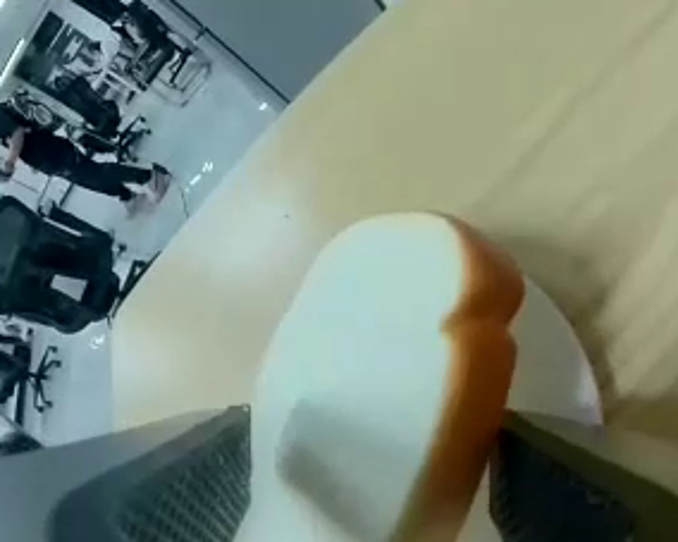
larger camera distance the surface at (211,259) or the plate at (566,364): The surface at (211,259)
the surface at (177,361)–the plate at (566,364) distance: 25.4 centimetres
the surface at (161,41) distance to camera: 327.8 centimetres
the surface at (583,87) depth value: 14.2 centimetres
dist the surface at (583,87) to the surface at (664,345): 12.6 centimetres
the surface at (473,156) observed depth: 16.8 centimetres
